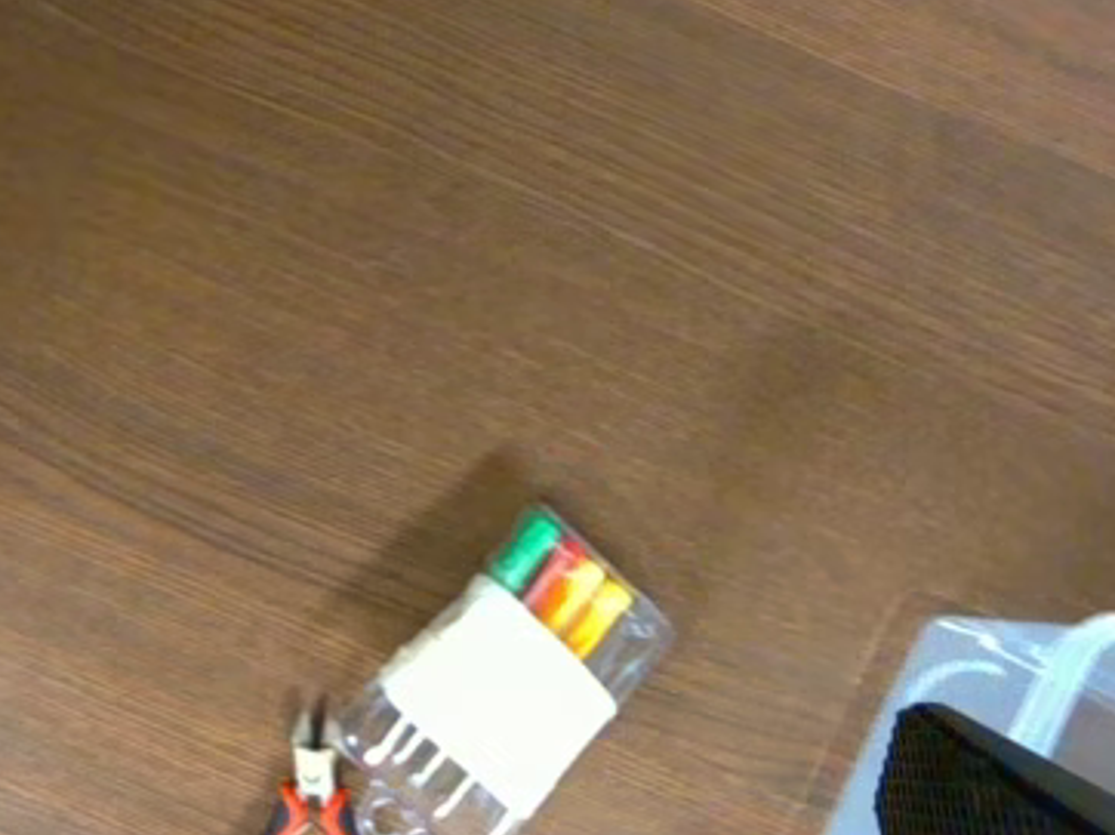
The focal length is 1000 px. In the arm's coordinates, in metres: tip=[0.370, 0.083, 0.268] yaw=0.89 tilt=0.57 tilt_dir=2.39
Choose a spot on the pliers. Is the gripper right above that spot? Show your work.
Pliers: pixel (312, 790)
Going straight down, the gripper lands at: (378, 585)
Error right in the image ≈ -0.022 m
Error up in the image ≈ -0.071 m
Image right, in the arm's axes = (cos(yaw), sin(yaw)) = (cos(0.89), sin(0.89)) = (0.629, 0.777)
Image up, in the arm's axes = (-sin(yaw), cos(yaw)) = (-0.777, 0.629)
Move = error right · image right + error up · image up = -0.022 · (0.629, 0.777) + (-0.071) · (-0.777, 0.629) = (0.041, -0.062) m
Goal = tip + move = (0.370, 0.083) + (0.041, -0.062) = (0.411, 0.021) m
Length of the move = √(0.041² + (-0.062)²) = 0.074 m
Lined up (within 0.02 m)? 0.074 ≥ 0.02, so no
